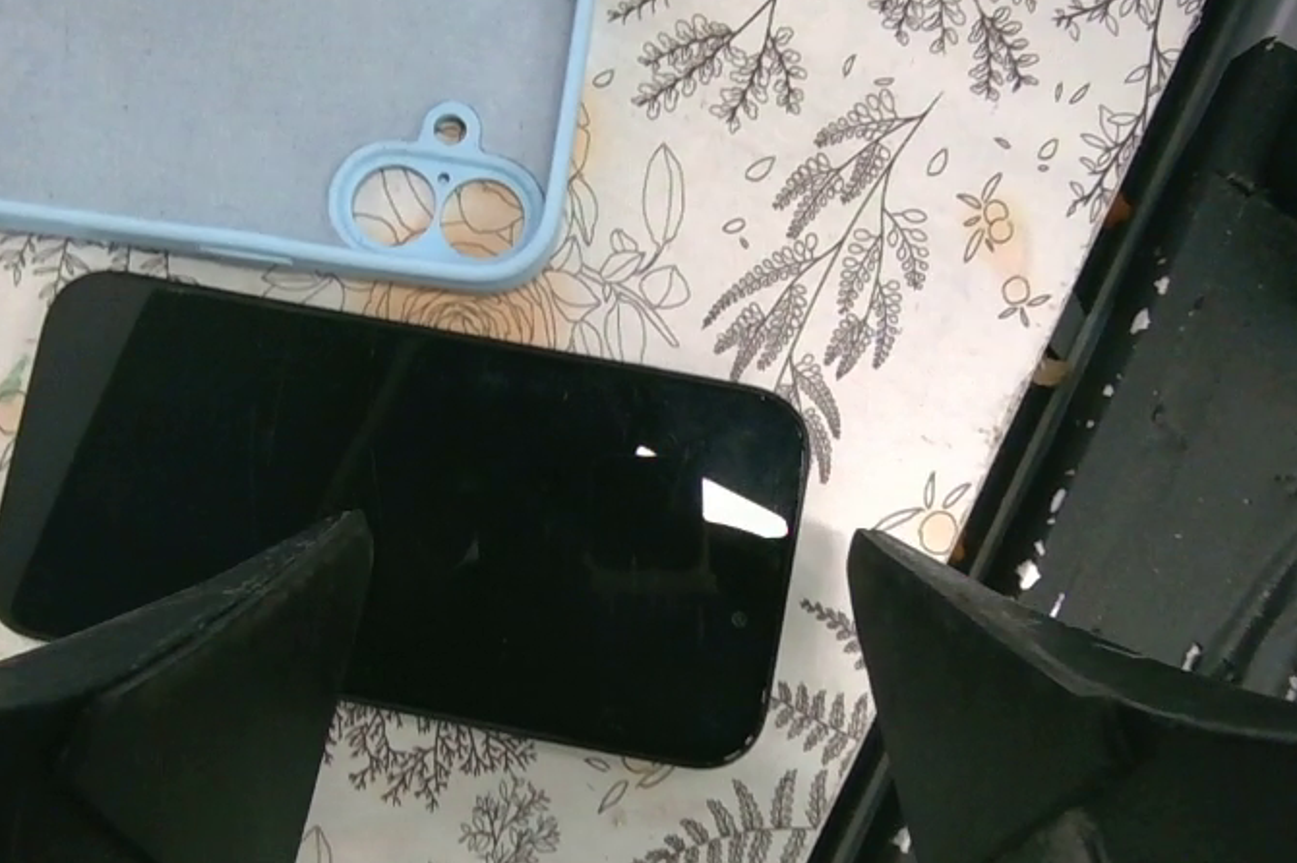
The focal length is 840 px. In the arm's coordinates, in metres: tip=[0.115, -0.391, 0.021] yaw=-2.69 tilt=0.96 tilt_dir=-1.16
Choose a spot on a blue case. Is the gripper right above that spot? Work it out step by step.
Blue case: at (182, 107)
Going straight down, the gripper lands at: (605, 547)
Gap right in the picture ≈ -0.085 m
Gap up in the picture ≈ 0.088 m
Picture right, in the arm's axes = (cos(yaw), sin(yaw)) = (cos(-2.69), sin(-2.69)) = (-0.900, -0.436)
Picture up, in the arm's axes = (-sin(yaw), cos(yaw)) = (0.436, -0.900)
Move = gap right · picture right + gap up · picture up = -0.085 · (-0.900, -0.436) + 0.088 · (0.436, -0.900) = (0.115, -0.042) m
Goal = tip + move = (0.115, -0.391) + (0.115, -0.042) = (0.230, -0.433) m
Distance to move = √(0.115² + (-0.042)²) = 0.122 m
Lined up (within 0.02 m)? 0.122 ≥ 0.02, so no
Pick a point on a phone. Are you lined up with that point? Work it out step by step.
Phone: at (395, 533)
Going straight down, the gripper lands at: (605, 547)
Gap right in the picture ≈ -0.040 m
Gap up in the picture ≈ 0.003 m
Picture right, in the arm's axes = (cos(yaw), sin(yaw)) = (cos(-2.69), sin(-2.69)) = (-0.900, -0.436)
Picture up, in the arm's axes = (-sin(yaw), cos(yaw)) = (0.436, -0.900)
Move = gap right · picture right + gap up · picture up = -0.040 · (-0.900, -0.436) + 0.003 · (0.436, -0.900) = (0.037, 0.015) m
Goal = tip + move = (0.115, -0.391) + (0.037, 0.015) = (0.152, -0.376) m
Distance to move = √(0.037² + 0.015²) = 0.040 m
Lined up (within 0.02 m)? 0.040 ≥ 0.02, so no
